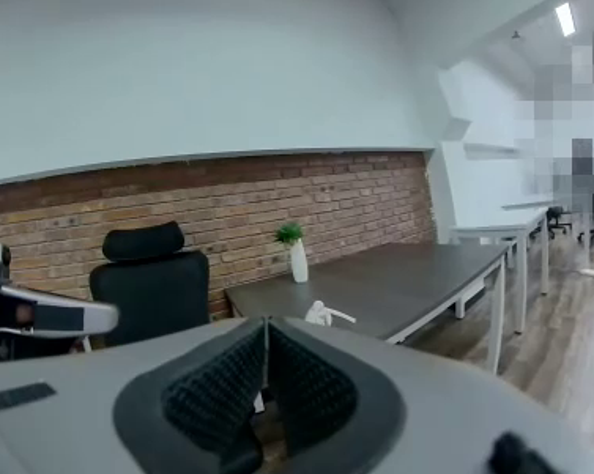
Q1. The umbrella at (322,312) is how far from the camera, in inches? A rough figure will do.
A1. Around 26 in.

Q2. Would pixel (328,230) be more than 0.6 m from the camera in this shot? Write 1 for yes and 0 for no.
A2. 1

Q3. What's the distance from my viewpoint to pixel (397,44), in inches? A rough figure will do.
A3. Approximately 69 in.

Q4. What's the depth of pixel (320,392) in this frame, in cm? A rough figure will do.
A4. Roughly 8 cm.

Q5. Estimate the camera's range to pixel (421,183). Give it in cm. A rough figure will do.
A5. I'd estimate 198 cm.

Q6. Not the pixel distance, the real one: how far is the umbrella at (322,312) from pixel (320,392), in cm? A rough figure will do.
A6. They're about 61 cm apart.

